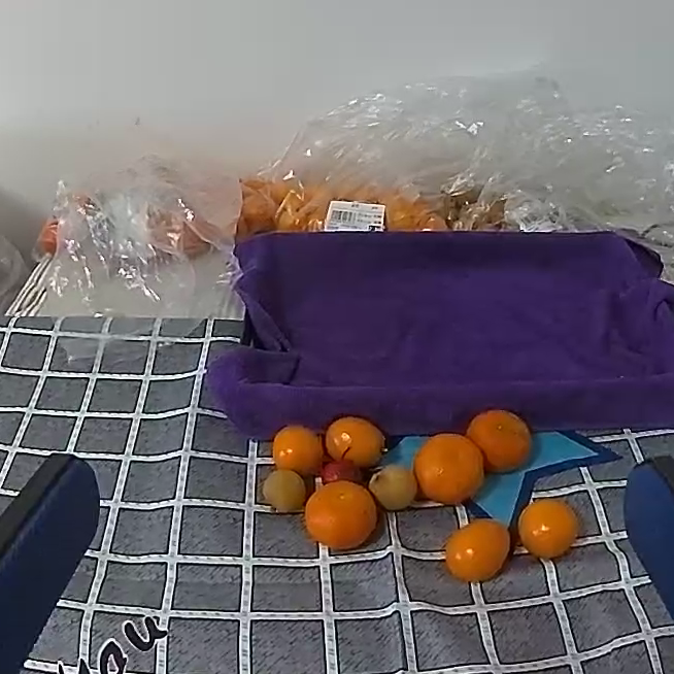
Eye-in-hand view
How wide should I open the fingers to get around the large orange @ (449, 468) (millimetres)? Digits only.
41

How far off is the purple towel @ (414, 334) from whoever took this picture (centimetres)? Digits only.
48.9

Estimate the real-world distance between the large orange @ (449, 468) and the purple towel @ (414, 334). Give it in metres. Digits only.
0.158

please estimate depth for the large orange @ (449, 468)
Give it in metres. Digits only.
0.346

